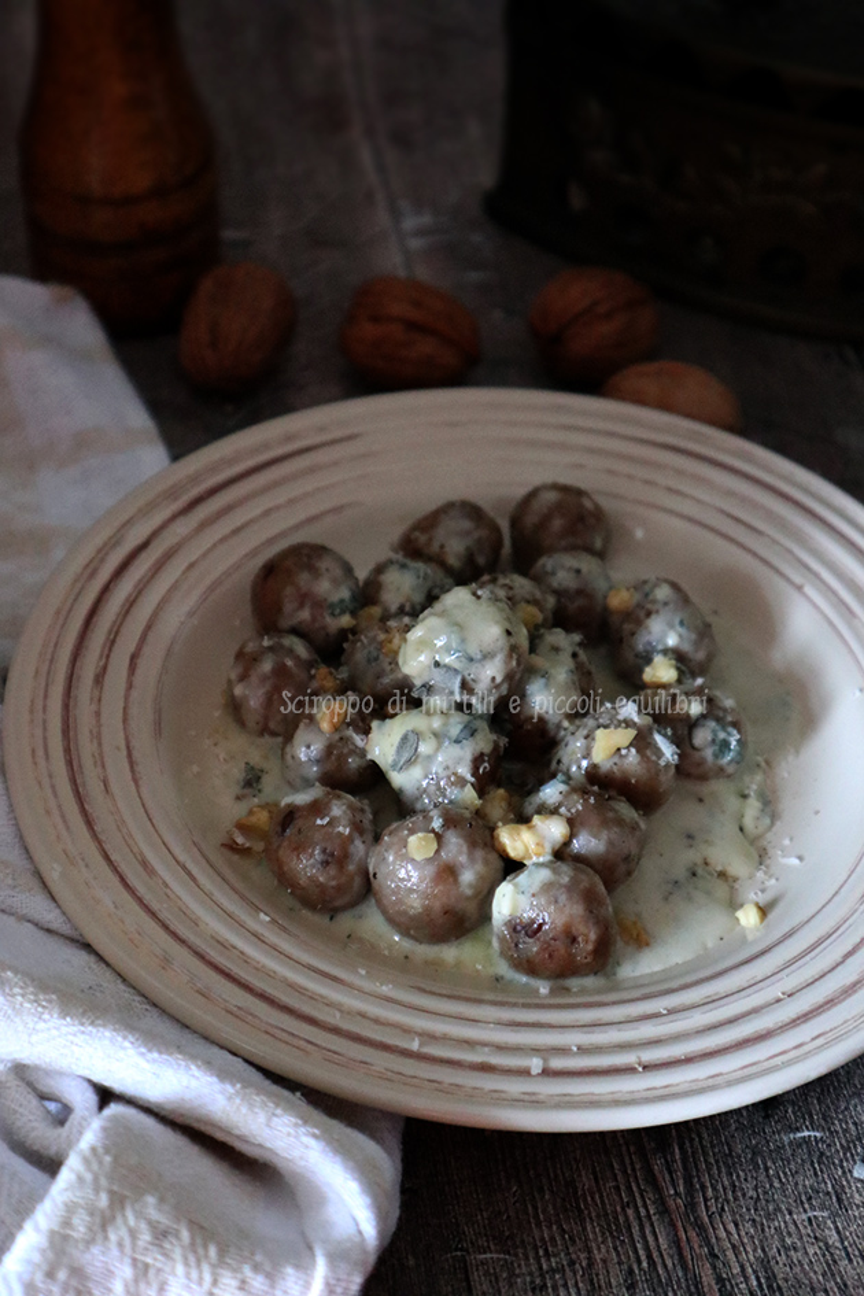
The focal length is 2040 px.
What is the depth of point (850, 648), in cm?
58.7
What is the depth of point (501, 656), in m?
0.538
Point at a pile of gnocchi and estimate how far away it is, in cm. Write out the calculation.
Location: (476, 726)
Endpoints: (242, 726), (739, 713)
Apparent size = √((739 − 242)² + (726 − 713)²) = 497 px
Actual size ≈ 13.3 cm
Depth = focal length × actual size ÷ apparent size = 2040 × 13.3 ÷ 497 = 54.6 cm
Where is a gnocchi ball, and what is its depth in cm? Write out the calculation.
Location: (435, 874)
Endpoints: (408, 936), (464, 813)
Apparent size = √((464 − 408)² + (936 − 813)²) = 135 px
Actual size ≈ 3.4 cm
Depth = focal length × actual size ÷ apparent size = 2040 × 3.4 ÷ 135 = 51.4 cm
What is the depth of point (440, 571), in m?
0.594
